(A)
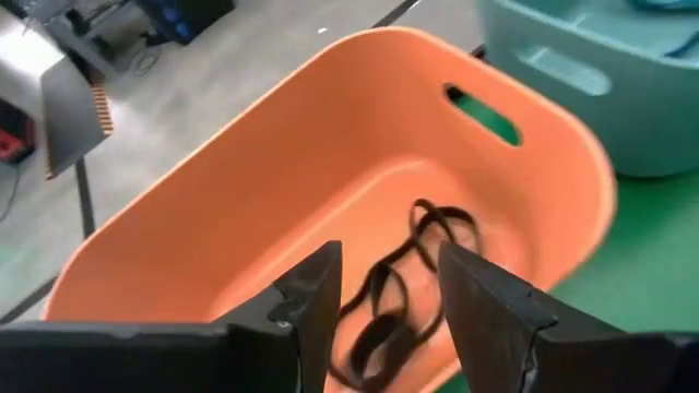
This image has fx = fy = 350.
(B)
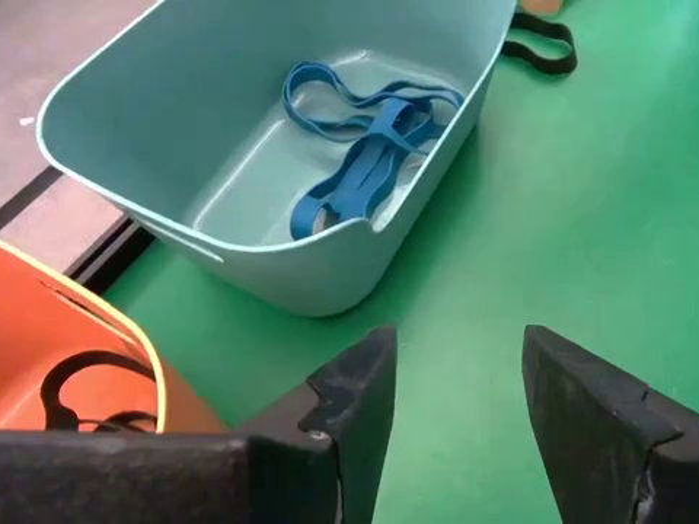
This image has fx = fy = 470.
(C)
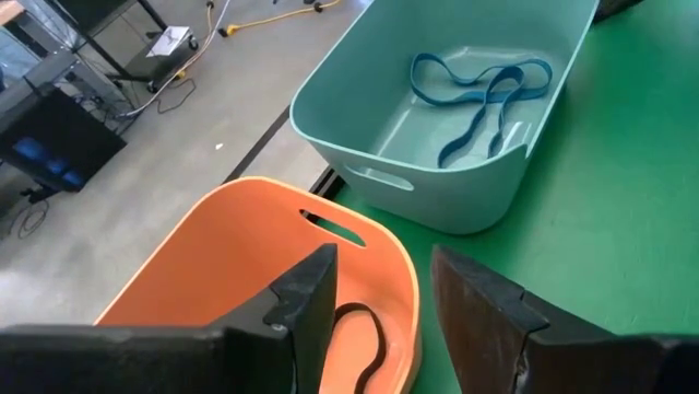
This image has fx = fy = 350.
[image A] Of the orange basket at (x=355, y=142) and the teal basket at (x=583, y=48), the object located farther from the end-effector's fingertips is the orange basket.
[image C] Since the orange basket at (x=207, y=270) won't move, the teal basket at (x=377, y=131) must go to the left in the image to meet it.
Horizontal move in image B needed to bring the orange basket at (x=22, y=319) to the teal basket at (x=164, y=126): right.
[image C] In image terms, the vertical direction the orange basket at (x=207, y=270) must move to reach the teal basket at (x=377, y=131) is up.
